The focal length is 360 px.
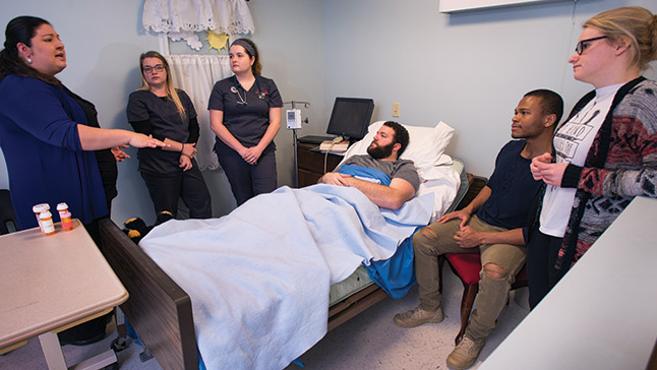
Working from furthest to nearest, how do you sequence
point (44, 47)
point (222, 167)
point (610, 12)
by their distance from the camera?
point (222, 167) > point (44, 47) > point (610, 12)

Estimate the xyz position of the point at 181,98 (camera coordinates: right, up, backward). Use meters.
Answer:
(-1.00, 0.59, -2.38)

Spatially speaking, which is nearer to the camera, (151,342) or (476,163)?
(151,342)

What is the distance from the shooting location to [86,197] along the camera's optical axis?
59.6 inches

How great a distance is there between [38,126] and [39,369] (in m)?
1.13

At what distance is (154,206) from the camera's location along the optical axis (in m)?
2.64

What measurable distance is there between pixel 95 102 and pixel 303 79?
1.74m

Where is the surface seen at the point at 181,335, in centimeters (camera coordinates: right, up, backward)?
(-39, -40, -92)

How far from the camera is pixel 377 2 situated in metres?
2.91

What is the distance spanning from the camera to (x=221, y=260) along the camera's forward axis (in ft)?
4.23

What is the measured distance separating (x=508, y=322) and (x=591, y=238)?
3.23 ft

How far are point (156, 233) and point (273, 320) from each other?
0.62m

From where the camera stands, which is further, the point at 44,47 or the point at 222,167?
the point at 222,167

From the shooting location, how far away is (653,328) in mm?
526

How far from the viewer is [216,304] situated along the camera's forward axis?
1.10 metres

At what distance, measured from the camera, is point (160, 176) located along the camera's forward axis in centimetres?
232

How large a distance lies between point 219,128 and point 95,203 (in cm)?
105

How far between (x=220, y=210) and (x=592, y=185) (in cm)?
263

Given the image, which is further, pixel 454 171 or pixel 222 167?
pixel 222 167

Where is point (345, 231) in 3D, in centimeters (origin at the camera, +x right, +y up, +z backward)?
(7, -21, -158)

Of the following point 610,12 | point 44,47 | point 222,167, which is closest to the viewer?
point 610,12

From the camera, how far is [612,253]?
74 cm

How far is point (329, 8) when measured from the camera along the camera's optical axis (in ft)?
10.9
